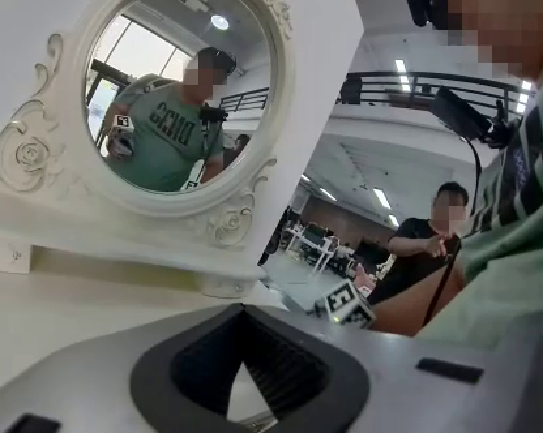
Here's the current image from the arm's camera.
**Give the depth of the surface at (285, 94) relative to the camera. Answer in millimeters.**
520 mm

**Estimate how far from the lens the surface at (356, 141) is. Answer in millimeters.**
2812 mm

**depth of the surface at (137, 271)
Answer in millimeters.**
406 mm

**What's the camera depth reading for the surface at (306, 93) in millimeters?**
597 mm

**Please report the distance between the lens and the surface at (80, 282). Answer in millimeters.**
265 mm

